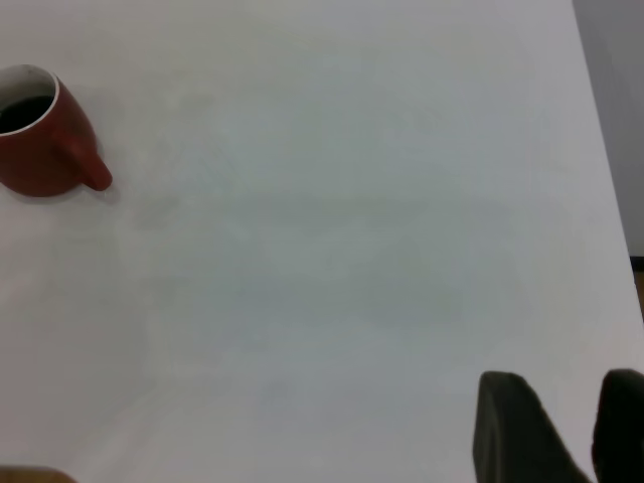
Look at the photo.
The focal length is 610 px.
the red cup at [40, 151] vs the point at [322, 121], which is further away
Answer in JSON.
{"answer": "point at [322, 121]"}
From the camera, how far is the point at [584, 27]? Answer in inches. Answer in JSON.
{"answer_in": 29.7}
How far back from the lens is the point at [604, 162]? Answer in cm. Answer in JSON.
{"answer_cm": 59.3}
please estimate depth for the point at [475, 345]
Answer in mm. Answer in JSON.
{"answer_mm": 500}
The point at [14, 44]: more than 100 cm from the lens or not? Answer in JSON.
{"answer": false}
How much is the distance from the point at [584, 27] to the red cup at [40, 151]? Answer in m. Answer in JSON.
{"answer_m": 0.634}
